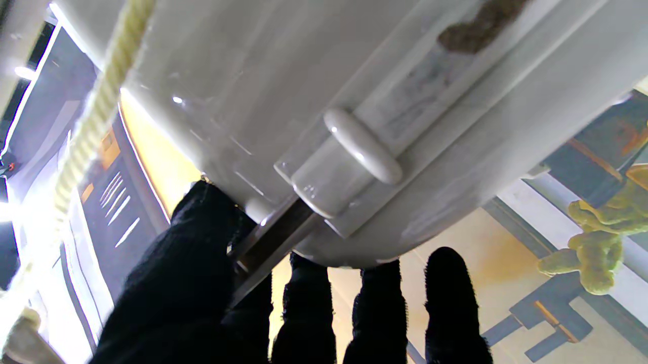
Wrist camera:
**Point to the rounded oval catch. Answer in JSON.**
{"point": [361, 146]}

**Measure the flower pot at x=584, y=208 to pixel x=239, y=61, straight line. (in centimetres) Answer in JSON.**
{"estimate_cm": null}

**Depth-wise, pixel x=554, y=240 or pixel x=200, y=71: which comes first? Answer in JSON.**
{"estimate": "pixel x=200, y=71"}

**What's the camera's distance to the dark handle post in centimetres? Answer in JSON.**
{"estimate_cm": 8.0}

